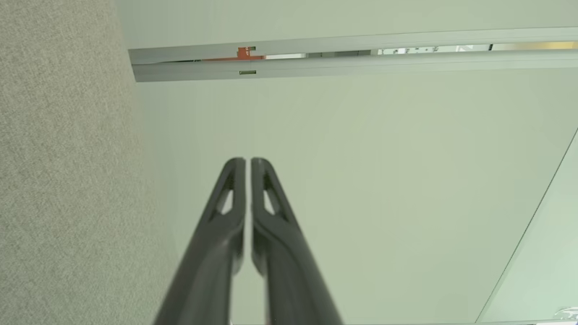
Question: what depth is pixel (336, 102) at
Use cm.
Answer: Pixel (336, 102) is at a depth of 78.4 cm.

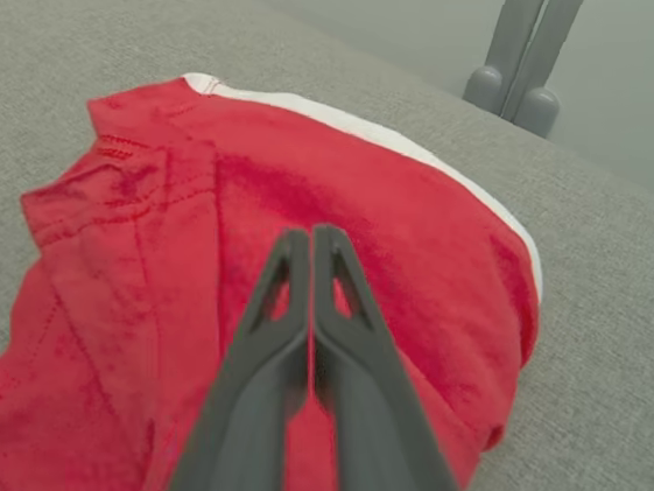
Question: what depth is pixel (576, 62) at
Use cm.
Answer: Pixel (576, 62) is at a depth of 60.5 cm.

